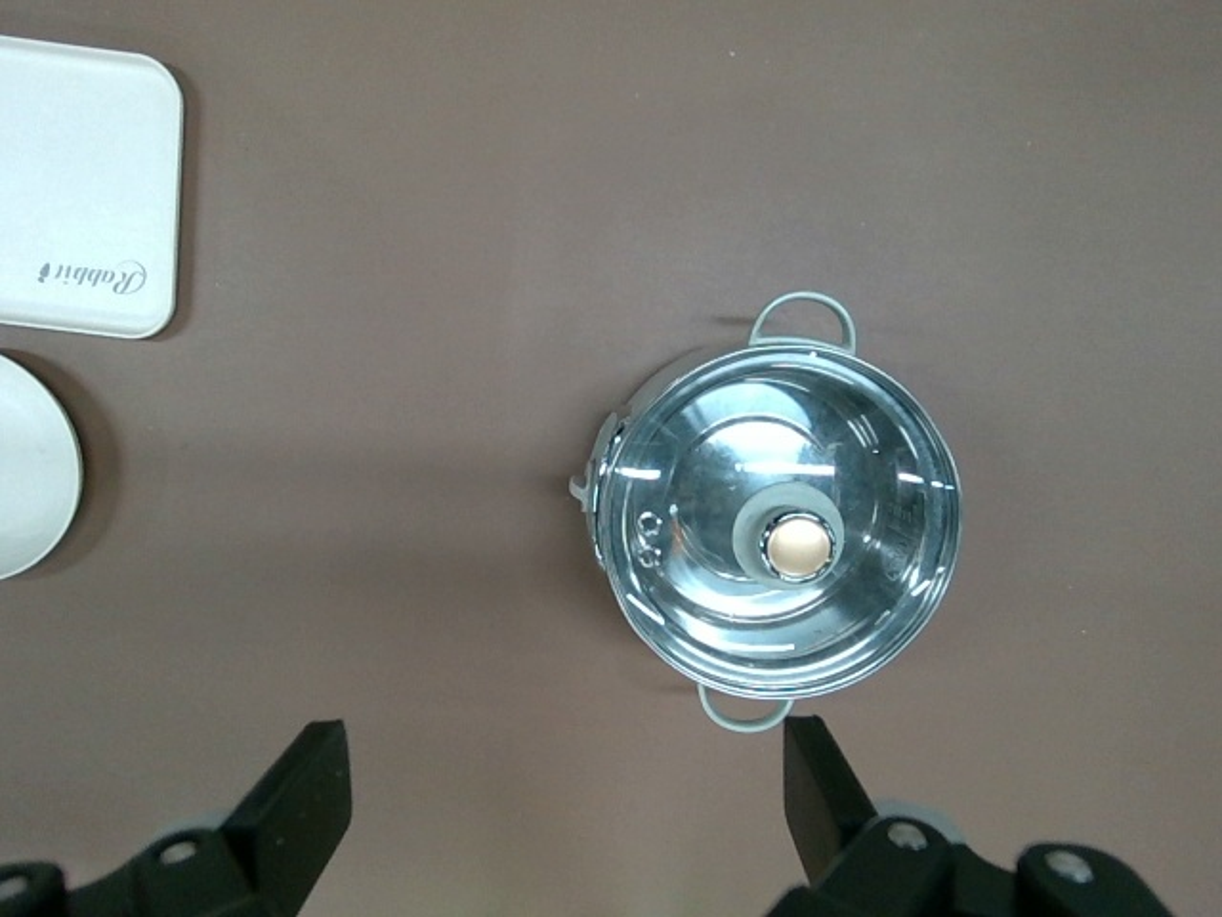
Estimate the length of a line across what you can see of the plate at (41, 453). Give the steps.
True size: about 14.6 cm
Edges: (41, 384), (41, 558)
Size in the image = 558 - 384 = 174 px
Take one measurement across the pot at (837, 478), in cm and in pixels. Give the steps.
True size: about 24.4 cm
Edges: (623, 609), (931, 420)
Size in the image = sqrt((931 - 623)^2 + (609 - 420)^2) = 361 px
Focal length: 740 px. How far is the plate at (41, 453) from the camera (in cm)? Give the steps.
Distance = focal length * true size / size in the image = 740 * 14.6 / 174 = 62.1 cm
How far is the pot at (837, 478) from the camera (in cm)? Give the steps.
Distance = focal length * true size / size in the image = 740 * 24.4 / 361 = 50.0 cm
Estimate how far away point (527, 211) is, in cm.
59.0
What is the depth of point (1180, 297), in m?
0.593
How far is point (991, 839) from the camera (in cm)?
65.6
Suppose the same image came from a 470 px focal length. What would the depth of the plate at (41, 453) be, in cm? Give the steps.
Distance = focal length * true size / size in the image = 470 * 14.6 / 174 = 39.4 cm
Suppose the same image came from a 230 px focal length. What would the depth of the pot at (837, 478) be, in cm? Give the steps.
Distance = focal length * true size / size in the image = 230 * 24.4 / 361 = 15.5 cm
